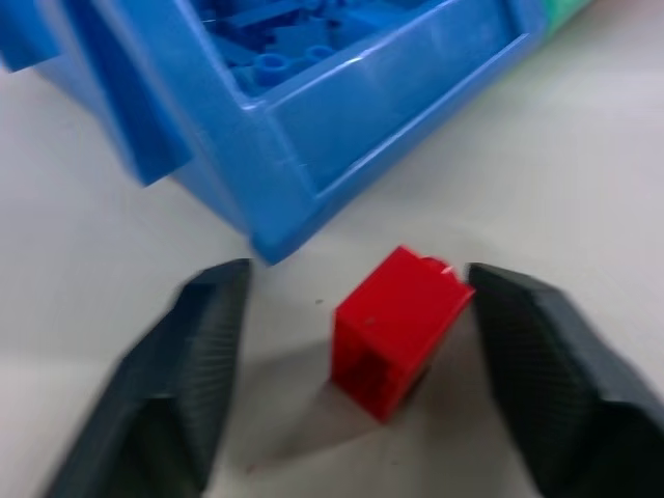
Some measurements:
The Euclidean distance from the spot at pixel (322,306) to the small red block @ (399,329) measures 32 mm.
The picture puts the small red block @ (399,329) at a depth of 76 mm.
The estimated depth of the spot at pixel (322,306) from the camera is 104 mm.
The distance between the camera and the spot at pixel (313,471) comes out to 84 mm.
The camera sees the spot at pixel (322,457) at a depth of 86 mm.
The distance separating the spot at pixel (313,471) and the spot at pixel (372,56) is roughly 93 mm.
